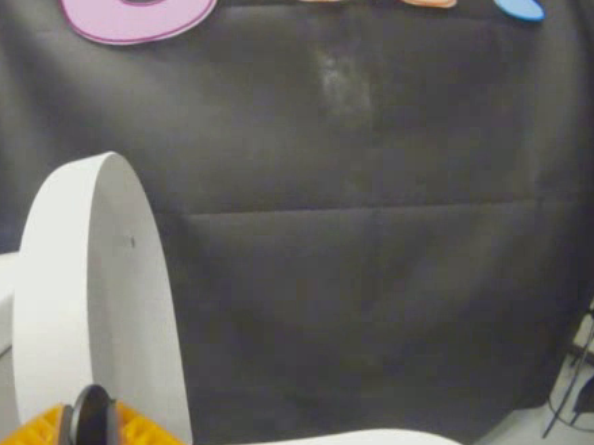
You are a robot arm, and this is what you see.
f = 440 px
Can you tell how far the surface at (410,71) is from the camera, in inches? Close to 29.5 in.
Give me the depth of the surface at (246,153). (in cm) Close to 71.3 cm.
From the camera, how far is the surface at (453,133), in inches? The camera is 30.5 in from the surface at (453,133).
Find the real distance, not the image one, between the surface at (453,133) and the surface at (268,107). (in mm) I get 349 mm.
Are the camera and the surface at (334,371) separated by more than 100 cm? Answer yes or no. no
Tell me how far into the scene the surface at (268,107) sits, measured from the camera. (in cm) 71.2 cm from the camera.
